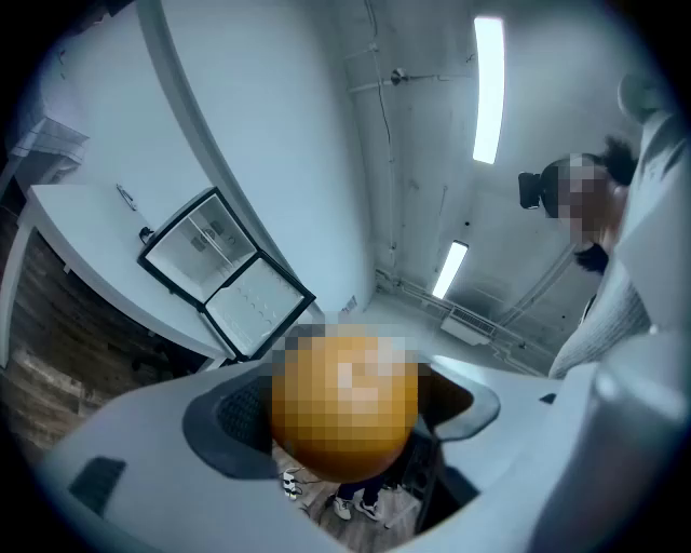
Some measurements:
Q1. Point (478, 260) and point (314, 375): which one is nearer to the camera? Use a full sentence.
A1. In this photo, of point (478, 260) and point (314, 375), the one closer to the camera is point (314, 375).

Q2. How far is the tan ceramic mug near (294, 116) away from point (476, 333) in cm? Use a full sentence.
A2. This photo doesn't show any tan ceramic mug.

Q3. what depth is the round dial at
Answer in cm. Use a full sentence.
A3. This photo doesn't show any round dial.

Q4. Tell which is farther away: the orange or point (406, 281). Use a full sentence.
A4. As for the orange and point (406, 281), the farther away is point (406, 281).

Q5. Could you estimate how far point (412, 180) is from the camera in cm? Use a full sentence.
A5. The distance between the lens and point (412, 180) is 199 centimetres.

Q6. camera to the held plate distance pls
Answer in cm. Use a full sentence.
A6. I can't see the held plate here.

